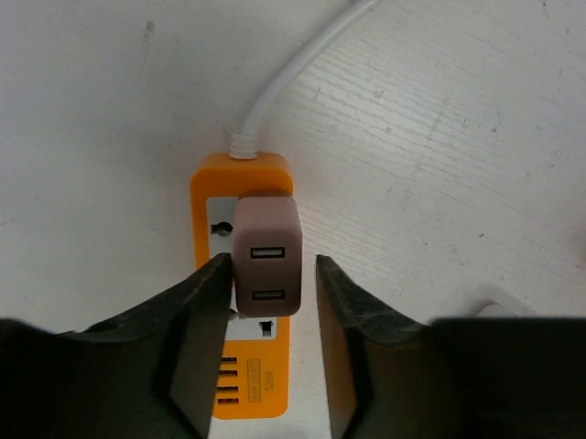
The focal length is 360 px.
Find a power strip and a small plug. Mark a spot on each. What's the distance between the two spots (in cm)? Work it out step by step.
Power strip: pixel (253, 380), depth ≈ 21.1 cm
Small plug: pixel (267, 247), depth ≈ 13.6 cm
Gap across the image ≈ 8.4 cm
Depth gap = 21.1 - 13.6 = 7.5 cm
Straight-line distance = √(gap across the image² + depth gap²) = √(8.4² + 7.5²) = 11.3 cm
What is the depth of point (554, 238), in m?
0.220
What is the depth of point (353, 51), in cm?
17.7
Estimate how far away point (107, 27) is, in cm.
16.9
